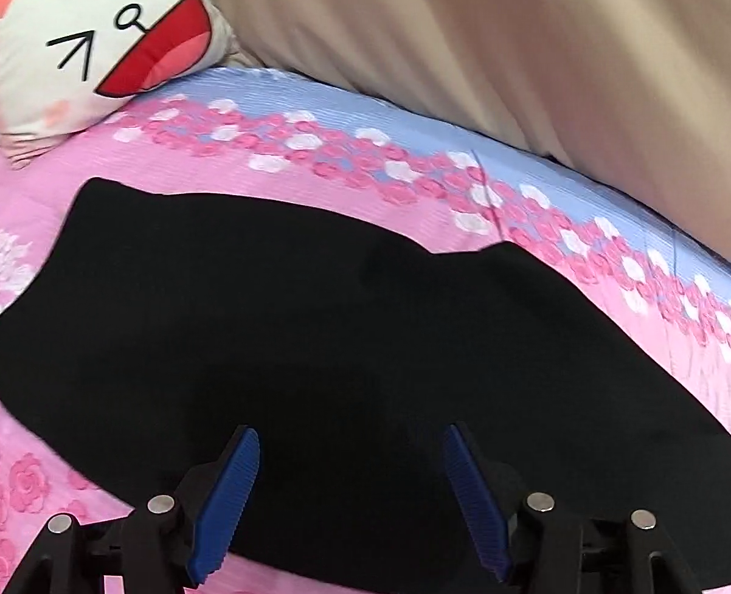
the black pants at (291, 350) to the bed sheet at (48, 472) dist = 6.2 inches
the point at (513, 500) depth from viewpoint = 2.9 inches
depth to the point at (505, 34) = 11.4 inches
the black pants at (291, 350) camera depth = 7.3 inches
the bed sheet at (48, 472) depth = 5.1 inches
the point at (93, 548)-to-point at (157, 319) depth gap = 5.0 inches
